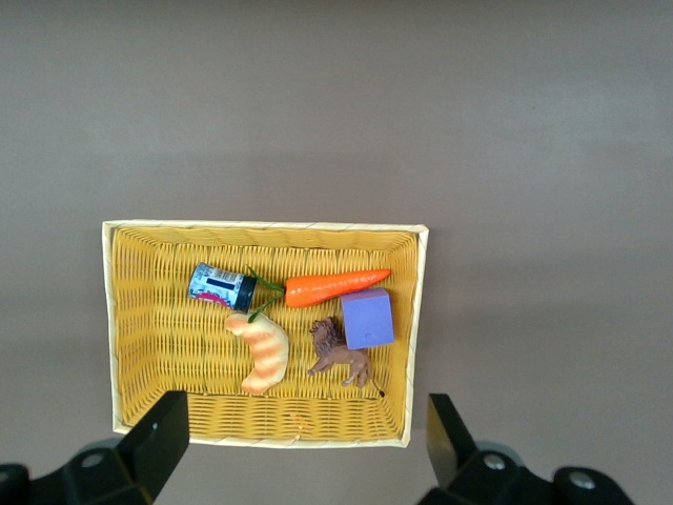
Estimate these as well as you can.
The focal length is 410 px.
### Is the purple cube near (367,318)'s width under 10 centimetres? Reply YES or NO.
YES

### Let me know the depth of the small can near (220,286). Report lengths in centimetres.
51.0 centimetres or so.

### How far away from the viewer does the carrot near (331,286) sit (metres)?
That's 0.530 metres.

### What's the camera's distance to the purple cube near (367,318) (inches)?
The depth is 19.9 inches.

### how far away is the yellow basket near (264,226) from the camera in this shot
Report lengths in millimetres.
The depth is 477 millimetres.

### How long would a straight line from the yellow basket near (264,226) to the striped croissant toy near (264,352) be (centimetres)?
Approximately 17.1 centimetres.

